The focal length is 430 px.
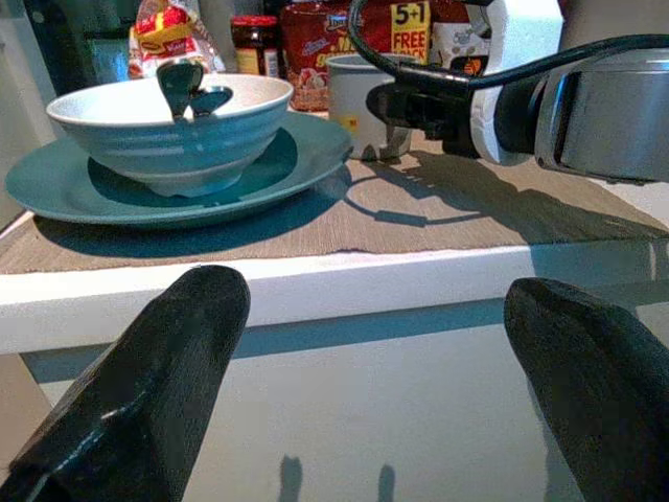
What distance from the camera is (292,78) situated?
0.534m

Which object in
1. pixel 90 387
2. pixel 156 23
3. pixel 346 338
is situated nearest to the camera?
pixel 90 387

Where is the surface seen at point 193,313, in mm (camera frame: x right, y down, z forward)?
(-26, 11, 76)

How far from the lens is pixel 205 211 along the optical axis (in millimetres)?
215

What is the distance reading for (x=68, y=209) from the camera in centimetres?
25.1

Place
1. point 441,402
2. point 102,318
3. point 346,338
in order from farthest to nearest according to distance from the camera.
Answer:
point 441,402, point 346,338, point 102,318

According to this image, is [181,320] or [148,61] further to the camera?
[148,61]

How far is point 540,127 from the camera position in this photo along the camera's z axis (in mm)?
215

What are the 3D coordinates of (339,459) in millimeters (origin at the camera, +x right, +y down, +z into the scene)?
(1, 182, 369)

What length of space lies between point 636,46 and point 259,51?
1.517ft

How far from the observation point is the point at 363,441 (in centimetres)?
35.7

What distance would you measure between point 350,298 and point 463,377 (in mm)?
139

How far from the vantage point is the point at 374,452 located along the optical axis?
37.0 centimetres

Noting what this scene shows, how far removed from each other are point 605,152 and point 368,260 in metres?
0.124

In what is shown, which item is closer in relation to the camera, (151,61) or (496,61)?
(496,61)

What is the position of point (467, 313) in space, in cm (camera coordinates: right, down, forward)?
(8.7, 4.2, 28.6)

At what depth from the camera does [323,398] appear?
12.49 inches

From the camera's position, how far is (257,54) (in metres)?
0.545

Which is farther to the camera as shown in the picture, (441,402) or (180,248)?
(441,402)

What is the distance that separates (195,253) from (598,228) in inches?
9.67

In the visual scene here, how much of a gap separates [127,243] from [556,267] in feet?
0.852

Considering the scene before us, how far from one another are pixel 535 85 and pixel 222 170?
190 millimetres

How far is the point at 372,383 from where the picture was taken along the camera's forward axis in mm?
315
